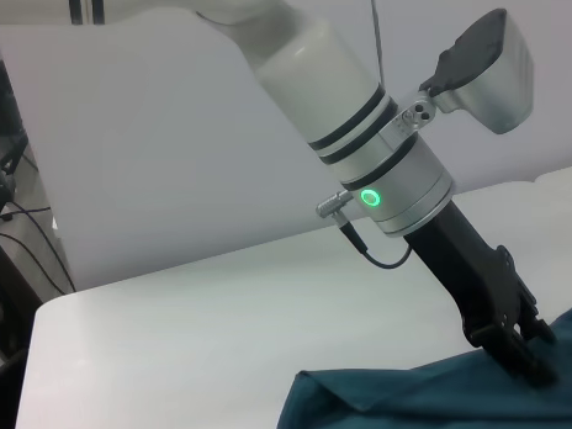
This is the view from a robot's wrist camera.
How far off is pixel (17, 318) from whoever took this picture?
Answer:
~189.0 cm.
Between pixel (282, 343) and pixel (154, 206), which is nearer the lens?
Answer:
Pixel (282, 343).
Depth to pixel (507, 360), please.
Answer:
~54.0 cm.
Estimate depth: pixel (545, 104).
Answer:
~90.0 cm.
